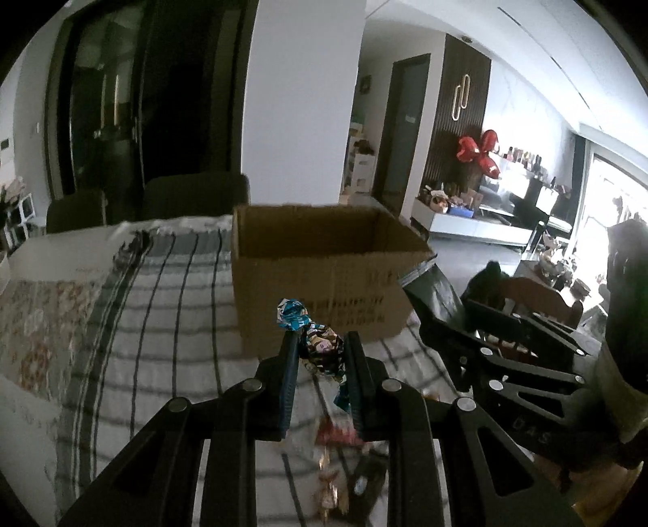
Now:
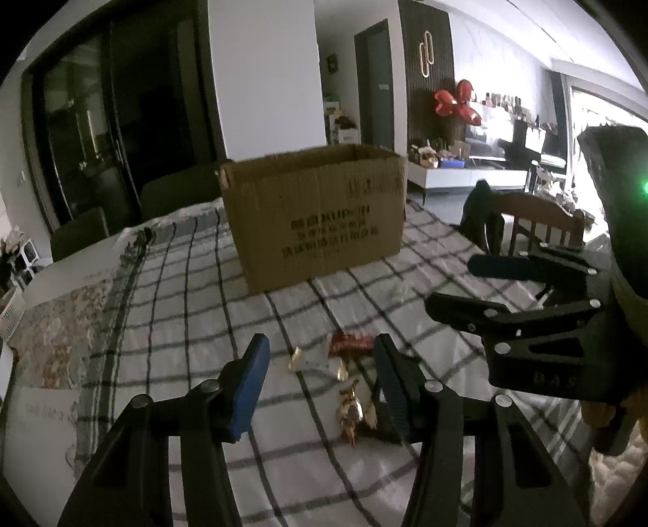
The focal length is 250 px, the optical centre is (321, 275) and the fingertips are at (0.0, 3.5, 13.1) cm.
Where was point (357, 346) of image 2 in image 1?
[342, 441]
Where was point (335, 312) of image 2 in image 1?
[326, 396]
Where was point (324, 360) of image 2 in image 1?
[309, 447]
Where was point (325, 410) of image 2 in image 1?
[304, 492]
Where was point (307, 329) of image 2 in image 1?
[296, 409]
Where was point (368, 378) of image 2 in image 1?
[347, 469]
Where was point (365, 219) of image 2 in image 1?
[375, 308]
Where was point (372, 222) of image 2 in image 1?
[381, 311]
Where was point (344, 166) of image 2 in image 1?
[368, 257]
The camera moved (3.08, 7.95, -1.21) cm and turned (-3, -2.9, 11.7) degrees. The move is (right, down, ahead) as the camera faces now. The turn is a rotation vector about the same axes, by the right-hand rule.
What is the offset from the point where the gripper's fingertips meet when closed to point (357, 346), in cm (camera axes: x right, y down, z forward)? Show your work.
Same point in image 1: (342, 441)
Lens distortion: too large to triangulate
Depth ≈ 22.8 cm
Right of the camera ≈ 3.4 cm
Down from the camera ≈ 6.7 cm
Offset = (right, down, depth) - fingertips = (3.4, 6.7, 22.8) - (0.0, 3.5, 13.1) = (3.4, 3.2, 9.7) cm
Would closing now pinch that exact spot? no
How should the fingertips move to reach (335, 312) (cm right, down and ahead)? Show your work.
Same point in image 1: (326, 396)
Lens distortion: too large to triangulate
Depth ≈ 29.2 cm
Right of the camera = (x - centre x) * depth / focal length = (335 - 321) * 29.2 / 250 = 1.6 cm
Down from the camera = (y - centre y) * depth / focal length = (312 - 275) * 29.2 / 250 = 4.3 cm
Offset = (right, down, depth) - fingertips = (1.6, 4.3, 29.2) - (0.0, 3.5, 13.1) = (1.6, 0.8, 16.1) cm
Would closing now pinch that exact spot? no
